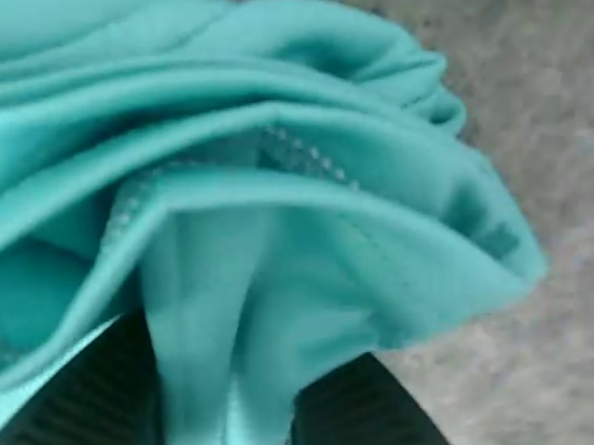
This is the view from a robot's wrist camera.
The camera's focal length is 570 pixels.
1. Find the real distance, not the image one, between the surface at column 83, row 411 and the surface at column 401, row 56.
8 centimetres
2. What is the distance between the surface at column 442, row 97 and the surface at column 587, row 193, measured point to point?
4 centimetres
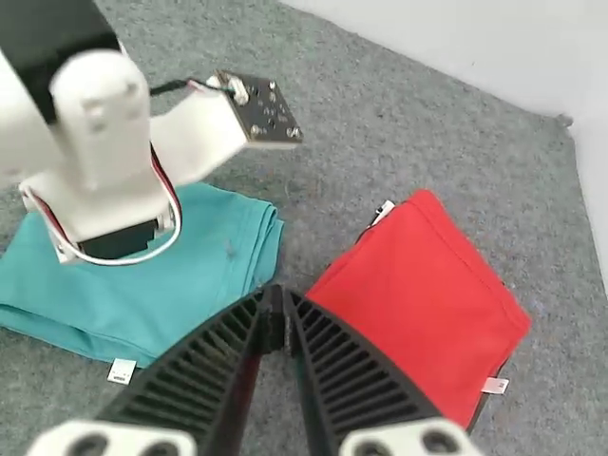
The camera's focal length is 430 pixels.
3. Find the real distance, not the image one, between the surface at column 431, row 189 and the surface at column 253, row 173.
20 centimetres
4. What is the distance between the surface at column 244, row 71 and the surface at column 427, row 184, measured point to point?
23 centimetres
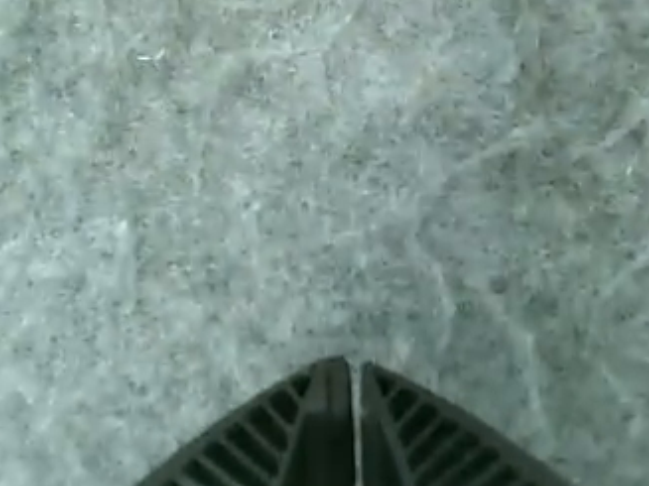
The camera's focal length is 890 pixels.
5. Find the real distance, not the image one, between the surface at column 76, row 262 and the surface at column 294, row 395.
6 centimetres
6. What is the distance between the surface at column 517, row 360 and the surface at column 592, row 169, measured point to point?
4 centimetres
